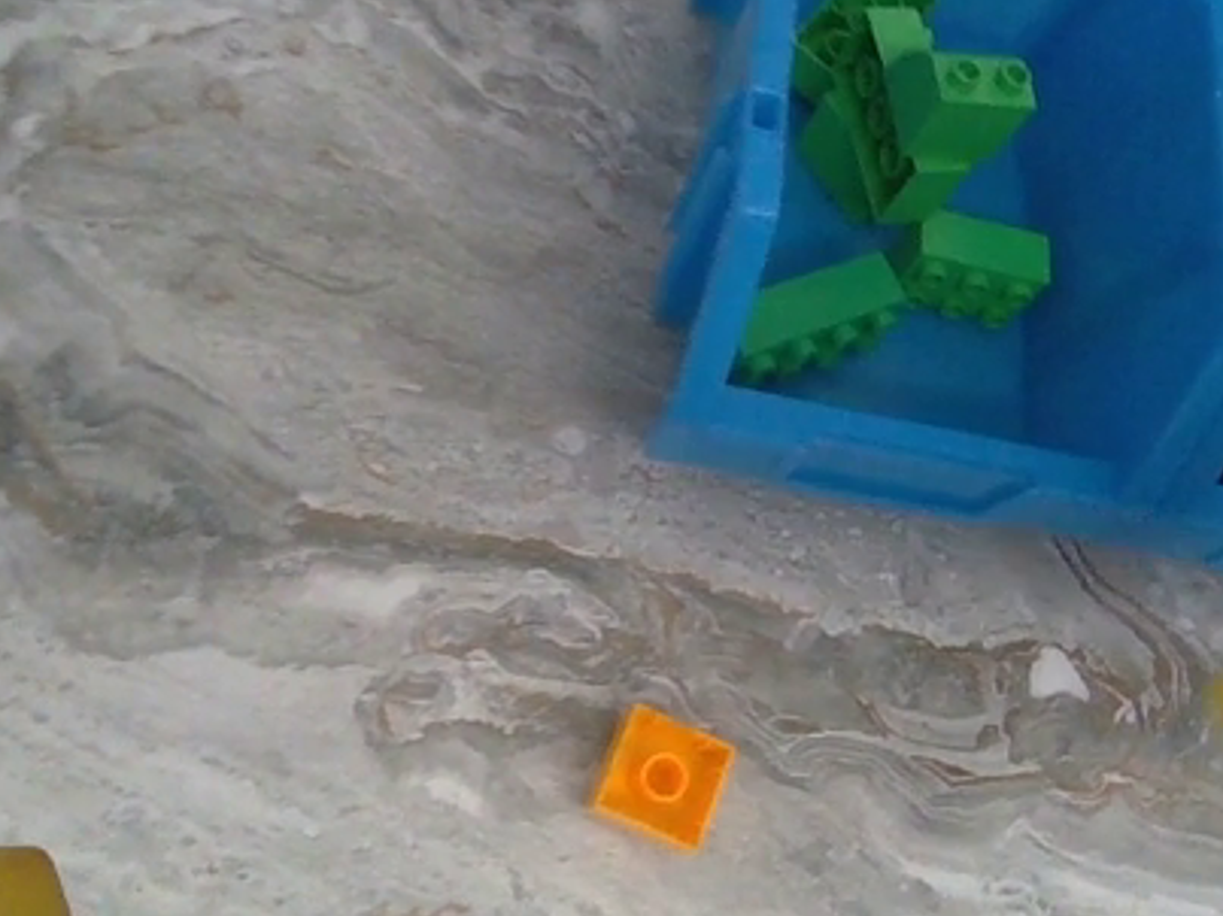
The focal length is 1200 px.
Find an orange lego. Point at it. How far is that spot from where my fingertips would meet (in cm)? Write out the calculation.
Where the fingertips would meet: pixel (650, 910), depth ≈ 9.3 cm
Orange lego: pixel (666, 781), depth ≈ 33.7 cm
Ahead = object depth - fingertip depth = 33.7 - 9.3 = 24.4 cm
Right of the fingertips ≈ 0.8 cm
Down from the fingertips ≈ 5.5 cm
Total distance = √(ahead² + right² + down²) = √(24.4² + 0.8² + 5.5²) = 25.0 cm
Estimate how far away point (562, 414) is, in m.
0.389
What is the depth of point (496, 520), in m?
0.372
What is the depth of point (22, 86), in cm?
38.7
